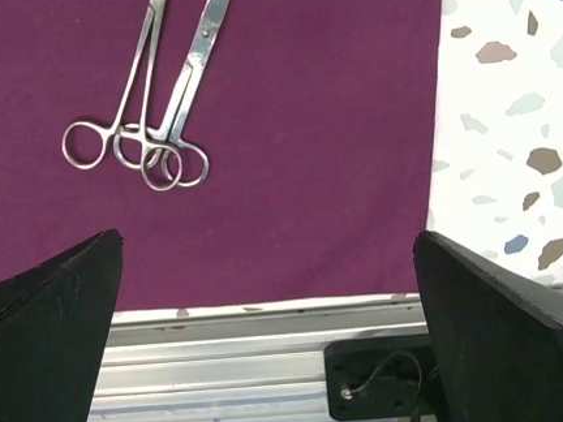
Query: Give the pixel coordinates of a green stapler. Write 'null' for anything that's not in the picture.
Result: null
